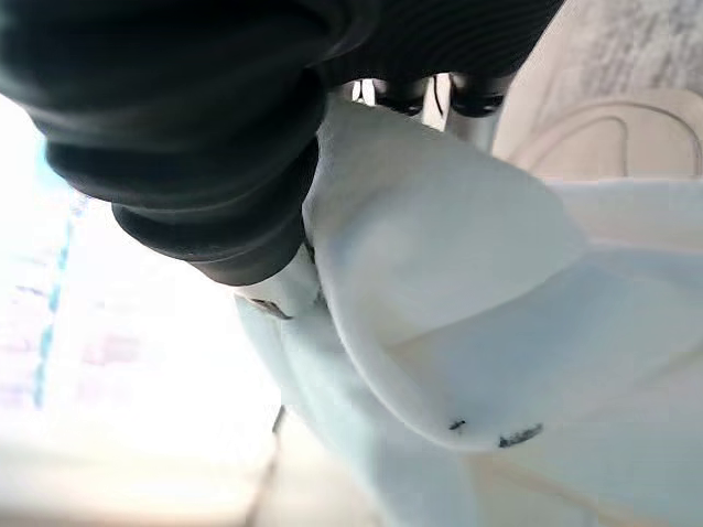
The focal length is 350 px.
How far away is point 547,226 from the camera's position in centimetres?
10.3

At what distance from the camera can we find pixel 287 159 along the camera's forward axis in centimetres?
6.0

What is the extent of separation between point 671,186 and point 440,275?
149 millimetres

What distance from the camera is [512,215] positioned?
99 mm

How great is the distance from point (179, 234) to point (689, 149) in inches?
28.81

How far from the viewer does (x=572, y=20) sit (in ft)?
2.694

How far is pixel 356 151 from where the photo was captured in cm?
9.6

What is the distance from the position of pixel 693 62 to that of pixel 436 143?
0.750 metres

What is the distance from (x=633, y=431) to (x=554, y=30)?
1.025 metres

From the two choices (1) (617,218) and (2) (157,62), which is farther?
(1) (617,218)

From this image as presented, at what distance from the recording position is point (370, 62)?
0.072m

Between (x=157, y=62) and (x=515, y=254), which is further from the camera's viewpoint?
(x=515, y=254)

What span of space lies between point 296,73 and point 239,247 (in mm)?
32

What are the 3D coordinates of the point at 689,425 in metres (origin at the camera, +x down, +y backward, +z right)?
(0.061, -0.131, 0.128)

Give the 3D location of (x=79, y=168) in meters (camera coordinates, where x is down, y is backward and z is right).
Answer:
(-0.015, -0.053, -0.042)

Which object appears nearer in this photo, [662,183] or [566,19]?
[662,183]

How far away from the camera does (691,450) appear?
13.6cm

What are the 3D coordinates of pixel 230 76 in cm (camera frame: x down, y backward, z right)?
(-2.4, -4.5, -1.6)

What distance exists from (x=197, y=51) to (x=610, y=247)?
13.5cm

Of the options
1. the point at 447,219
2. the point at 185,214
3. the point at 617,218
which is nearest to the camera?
the point at 185,214

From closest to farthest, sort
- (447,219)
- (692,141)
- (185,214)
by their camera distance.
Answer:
(185,214)
(447,219)
(692,141)

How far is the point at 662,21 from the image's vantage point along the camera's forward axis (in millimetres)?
626

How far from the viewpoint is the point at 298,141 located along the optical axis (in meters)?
0.060
